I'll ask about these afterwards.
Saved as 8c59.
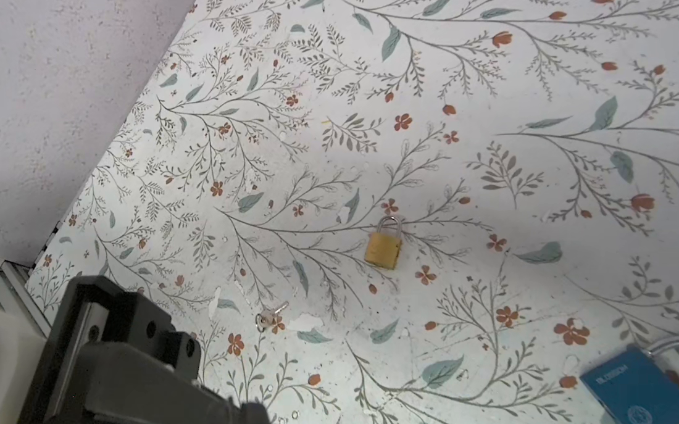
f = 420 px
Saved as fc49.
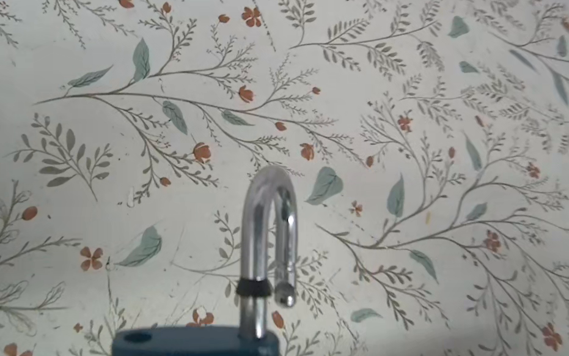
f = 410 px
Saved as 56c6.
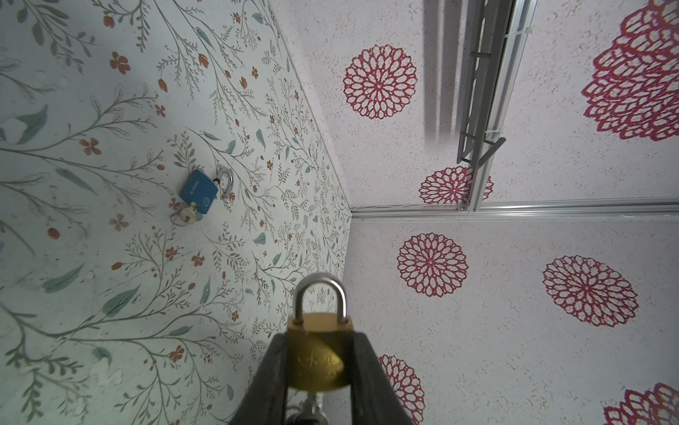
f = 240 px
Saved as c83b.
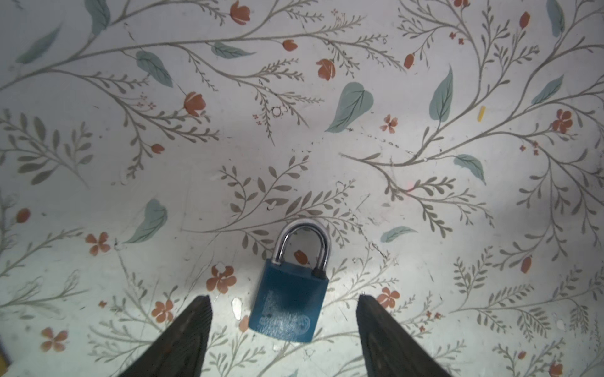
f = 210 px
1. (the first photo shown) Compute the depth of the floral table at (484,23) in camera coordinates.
41.8 cm
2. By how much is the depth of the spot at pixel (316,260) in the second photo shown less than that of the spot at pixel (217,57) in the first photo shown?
26.2 cm
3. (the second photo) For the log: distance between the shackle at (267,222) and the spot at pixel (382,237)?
22.1 cm
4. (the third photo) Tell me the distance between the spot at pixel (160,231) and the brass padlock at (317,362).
24.1 cm
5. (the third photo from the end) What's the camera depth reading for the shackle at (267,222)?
9.9 cm
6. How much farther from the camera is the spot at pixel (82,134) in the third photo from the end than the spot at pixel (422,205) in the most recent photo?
7.9 cm
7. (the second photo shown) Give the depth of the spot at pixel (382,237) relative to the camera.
30.7 cm
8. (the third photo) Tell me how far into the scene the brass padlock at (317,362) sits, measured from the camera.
7.5 cm
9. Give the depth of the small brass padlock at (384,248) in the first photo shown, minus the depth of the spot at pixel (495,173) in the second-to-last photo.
-30.5 cm
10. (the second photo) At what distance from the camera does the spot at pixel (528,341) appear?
35.1 cm
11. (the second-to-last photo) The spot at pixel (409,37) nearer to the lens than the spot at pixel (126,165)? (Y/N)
N
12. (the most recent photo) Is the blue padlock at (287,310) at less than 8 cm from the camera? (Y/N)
N
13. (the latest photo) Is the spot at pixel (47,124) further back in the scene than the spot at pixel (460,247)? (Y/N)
N
